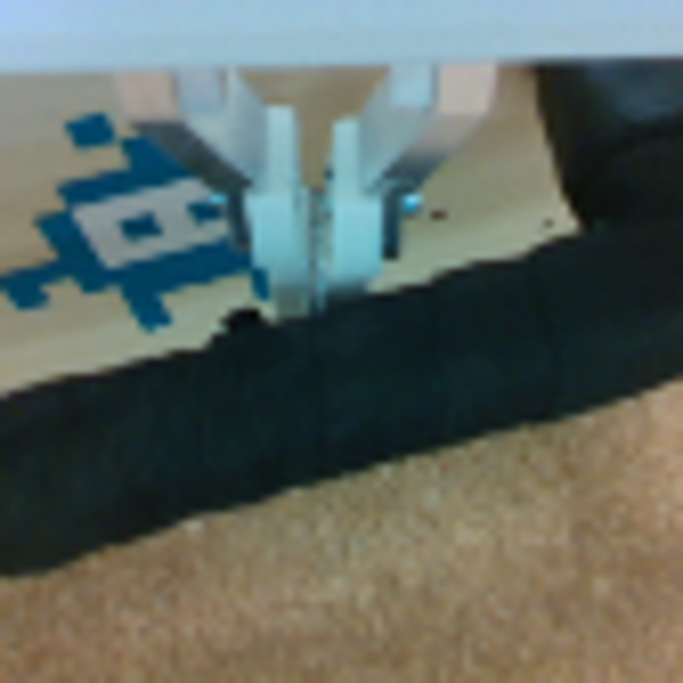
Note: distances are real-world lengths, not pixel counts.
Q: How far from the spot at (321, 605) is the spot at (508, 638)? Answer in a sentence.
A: The segment joining the spot at (508, 638) and the spot at (321, 605) has a length of 2.3 inches.
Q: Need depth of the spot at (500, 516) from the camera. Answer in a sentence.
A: Looking through the camera, the spot at (500, 516) is about 11.0 inches away.
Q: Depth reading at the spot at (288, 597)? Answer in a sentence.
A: The depth of the spot at (288, 597) is 10.8 inches.
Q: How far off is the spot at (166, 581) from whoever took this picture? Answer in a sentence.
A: The spot at (166, 581) has a depth from the camera of 11.1 inches.
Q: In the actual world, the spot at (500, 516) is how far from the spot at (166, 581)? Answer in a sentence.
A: The segment joining the spot at (500, 516) and the spot at (166, 581) has a length of 4.4 inches.
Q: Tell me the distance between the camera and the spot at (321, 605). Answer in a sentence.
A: The z-distance from the camera to the spot at (321, 605) is 10.8 inches.
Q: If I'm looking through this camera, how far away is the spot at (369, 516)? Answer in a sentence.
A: The distance between the lens and the spot at (369, 516) is 11.2 inches.
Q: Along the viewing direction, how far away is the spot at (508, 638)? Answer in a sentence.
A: Along the camera's viewing axis, the spot at (508, 638) is 10.4 inches out.
